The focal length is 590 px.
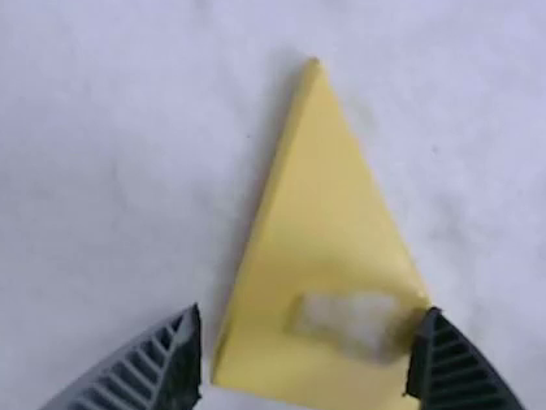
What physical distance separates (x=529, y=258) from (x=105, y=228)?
0.090 metres

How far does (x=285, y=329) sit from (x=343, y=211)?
0.027 metres

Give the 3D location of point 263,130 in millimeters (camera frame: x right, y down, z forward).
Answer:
(-2, -15, 117)

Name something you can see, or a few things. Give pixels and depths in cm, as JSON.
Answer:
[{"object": "yellow triangle", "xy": [319, 247], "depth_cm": 11.5}]

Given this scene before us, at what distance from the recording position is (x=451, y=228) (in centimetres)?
12.7

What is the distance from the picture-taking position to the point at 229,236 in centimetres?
12.2

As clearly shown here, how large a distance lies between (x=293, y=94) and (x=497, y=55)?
0.040 metres

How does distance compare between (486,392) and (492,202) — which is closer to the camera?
(486,392)

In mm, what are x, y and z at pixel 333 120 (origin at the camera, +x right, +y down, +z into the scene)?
(11, -16, 112)

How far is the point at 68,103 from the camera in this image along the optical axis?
0.112 metres

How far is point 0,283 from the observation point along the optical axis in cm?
11.9

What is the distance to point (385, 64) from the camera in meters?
0.116

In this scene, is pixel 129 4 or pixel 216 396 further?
pixel 216 396

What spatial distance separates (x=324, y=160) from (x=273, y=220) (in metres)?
0.015

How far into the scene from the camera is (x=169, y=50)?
111 mm

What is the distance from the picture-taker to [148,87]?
0.113m

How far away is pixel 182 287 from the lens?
12.3 cm

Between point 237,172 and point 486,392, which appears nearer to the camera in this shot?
point 486,392
